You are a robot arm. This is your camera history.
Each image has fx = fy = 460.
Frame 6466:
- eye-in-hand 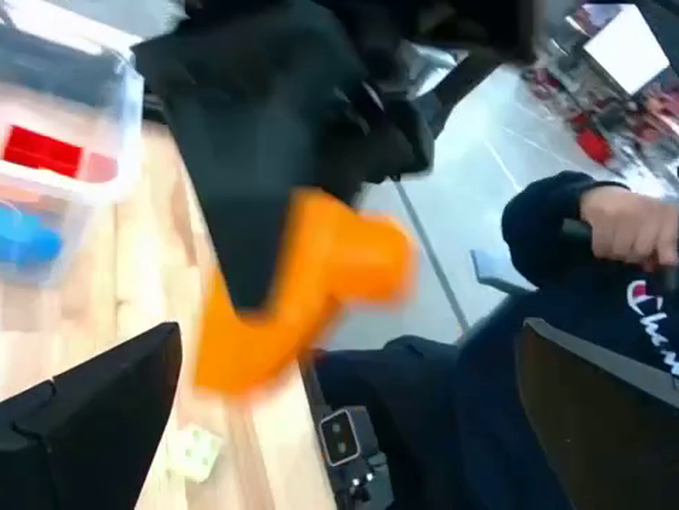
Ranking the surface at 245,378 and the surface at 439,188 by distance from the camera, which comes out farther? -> The surface at 439,188.
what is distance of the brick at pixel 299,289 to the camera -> 123mm.
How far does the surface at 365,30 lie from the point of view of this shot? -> 149mm.
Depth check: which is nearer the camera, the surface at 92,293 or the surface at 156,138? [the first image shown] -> The surface at 92,293.
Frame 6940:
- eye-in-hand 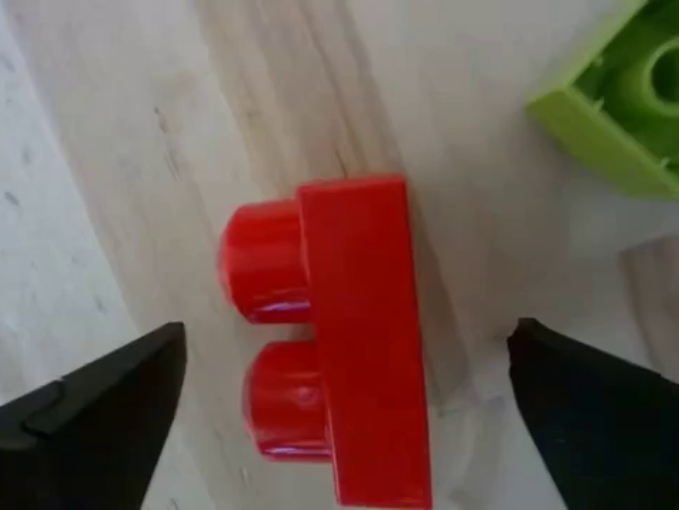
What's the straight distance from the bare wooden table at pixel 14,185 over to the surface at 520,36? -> 129mm.
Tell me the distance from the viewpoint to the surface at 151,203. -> 112mm.
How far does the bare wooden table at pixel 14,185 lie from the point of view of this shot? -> 111mm.
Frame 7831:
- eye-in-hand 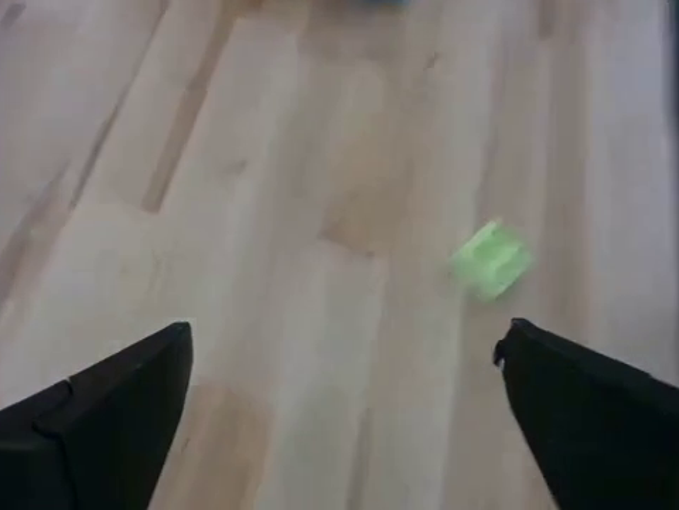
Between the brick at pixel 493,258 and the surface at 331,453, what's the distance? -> 133mm.
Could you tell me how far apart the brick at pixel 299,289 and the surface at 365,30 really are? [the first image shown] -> 88mm.
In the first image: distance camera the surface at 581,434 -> 85mm.
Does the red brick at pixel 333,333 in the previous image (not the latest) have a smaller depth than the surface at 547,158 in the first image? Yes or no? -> Yes.
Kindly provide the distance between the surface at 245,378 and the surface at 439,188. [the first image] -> 3168mm.
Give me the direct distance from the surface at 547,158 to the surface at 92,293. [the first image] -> 5326mm.
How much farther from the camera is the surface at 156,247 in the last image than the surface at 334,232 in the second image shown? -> 157mm.
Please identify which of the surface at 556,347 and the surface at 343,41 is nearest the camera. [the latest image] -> The surface at 556,347.
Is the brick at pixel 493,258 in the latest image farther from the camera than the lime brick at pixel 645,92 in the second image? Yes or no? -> Yes.
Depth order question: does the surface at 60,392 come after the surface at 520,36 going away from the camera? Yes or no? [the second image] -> No.
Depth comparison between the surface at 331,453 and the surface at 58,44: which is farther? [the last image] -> The surface at 58,44.
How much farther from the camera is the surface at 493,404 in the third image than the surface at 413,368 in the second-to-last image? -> 168mm.
